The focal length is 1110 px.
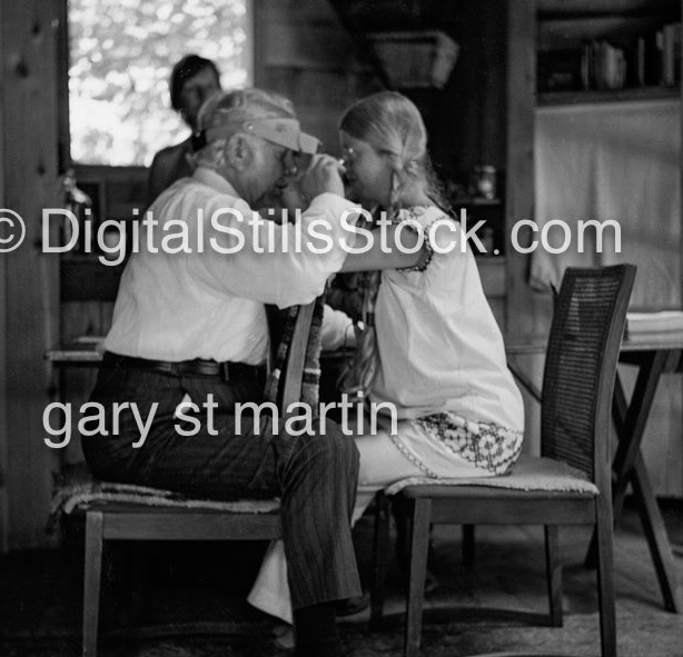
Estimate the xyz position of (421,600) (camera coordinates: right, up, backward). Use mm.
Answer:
(178, -610, -2475)

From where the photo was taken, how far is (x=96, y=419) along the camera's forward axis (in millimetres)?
2344

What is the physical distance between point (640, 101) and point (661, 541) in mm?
2222

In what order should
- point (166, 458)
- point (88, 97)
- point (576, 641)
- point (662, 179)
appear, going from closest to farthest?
1. point (166, 458)
2. point (576, 641)
3. point (662, 179)
4. point (88, 97)

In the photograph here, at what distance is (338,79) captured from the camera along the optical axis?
5.85 meters

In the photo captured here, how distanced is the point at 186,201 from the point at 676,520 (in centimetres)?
285

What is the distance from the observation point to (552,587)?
2927 mm

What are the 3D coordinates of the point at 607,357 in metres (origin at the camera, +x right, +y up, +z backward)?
(0.62, -0.07, -2.59)

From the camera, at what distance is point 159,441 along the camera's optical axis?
7.61 ft

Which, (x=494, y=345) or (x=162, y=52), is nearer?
(x=494, y=345)

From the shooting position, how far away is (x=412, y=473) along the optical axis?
2.55 m

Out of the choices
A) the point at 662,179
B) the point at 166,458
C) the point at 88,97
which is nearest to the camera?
the point at 166,458

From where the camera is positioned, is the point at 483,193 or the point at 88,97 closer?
the point at 483,193

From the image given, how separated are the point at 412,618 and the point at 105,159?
12.6 ft

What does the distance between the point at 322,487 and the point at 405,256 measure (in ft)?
1.85

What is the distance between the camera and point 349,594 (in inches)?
89.9

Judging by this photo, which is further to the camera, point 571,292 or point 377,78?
point 377,78

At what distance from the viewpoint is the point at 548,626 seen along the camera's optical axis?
115 inches

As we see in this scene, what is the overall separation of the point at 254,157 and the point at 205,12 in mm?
3516

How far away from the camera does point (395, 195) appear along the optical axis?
2652 millimetres

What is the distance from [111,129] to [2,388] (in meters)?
2.23

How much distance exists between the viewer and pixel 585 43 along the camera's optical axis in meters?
4.85

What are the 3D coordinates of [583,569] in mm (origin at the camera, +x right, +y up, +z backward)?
(774, -773, -3554)
